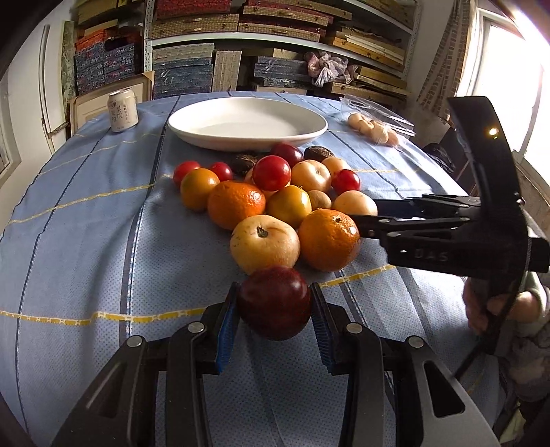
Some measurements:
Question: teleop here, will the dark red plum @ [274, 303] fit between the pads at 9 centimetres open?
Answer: yes

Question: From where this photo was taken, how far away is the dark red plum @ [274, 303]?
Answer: ~9.2 centimetres

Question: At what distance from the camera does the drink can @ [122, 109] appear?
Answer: ~27.9 centimetres

